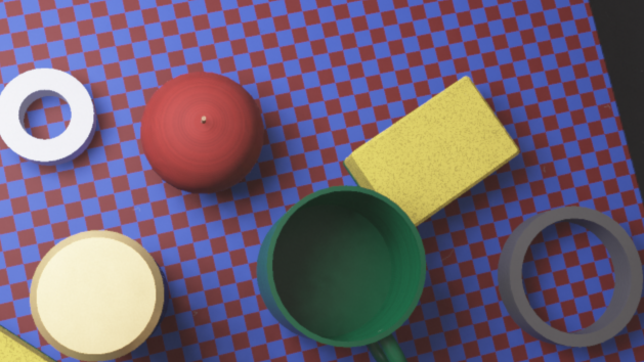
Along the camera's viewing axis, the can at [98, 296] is 45.5 centimeters out.
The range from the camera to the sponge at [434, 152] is 57.8 centimeters.
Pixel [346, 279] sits 59.3 centimeters from the camera.
